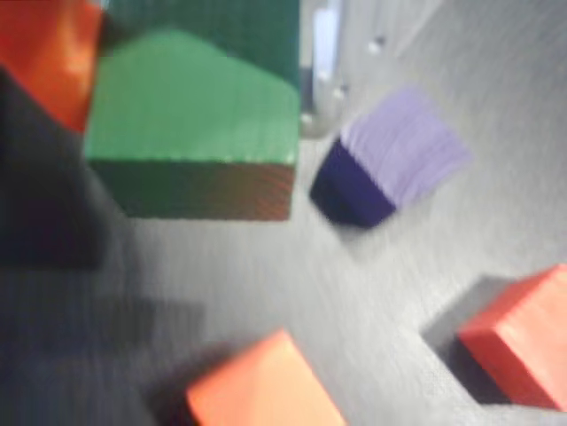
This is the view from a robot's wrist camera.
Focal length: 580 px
From the viewpoint, pixel (169, 239) is farther than the red cube at (522, 333) by approximately 0.022 m.
From the viewpoint of this photo, the purple cube at (398, 156) is 0.125 m away.
The distance between the camera and pixel (145, 355) comes out to 0.129 m.
The distance from the purple cube at (398, 156) to the red cube at (522, 333) is 0.045 m.
Looking through the camera, pixel (392, 180) is about 0.124 m away.
Pixel (414, 142) is at a depth of 0.126 m.
